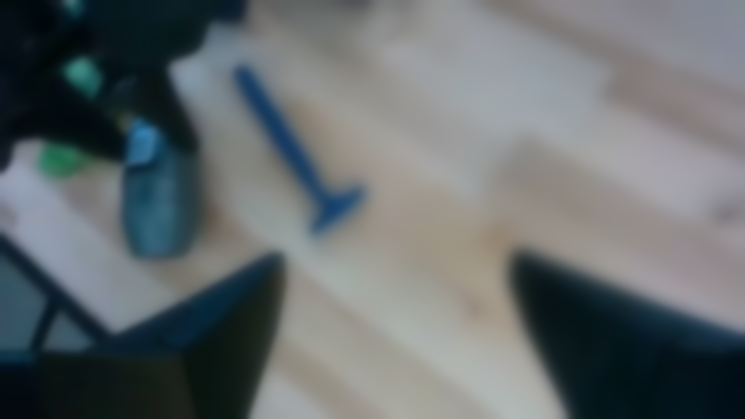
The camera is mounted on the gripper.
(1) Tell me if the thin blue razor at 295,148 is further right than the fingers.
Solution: No
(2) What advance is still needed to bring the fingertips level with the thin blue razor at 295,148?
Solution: ~12.2 centimeters
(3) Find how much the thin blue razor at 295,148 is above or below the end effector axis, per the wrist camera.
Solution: Up 1.2 centimeters
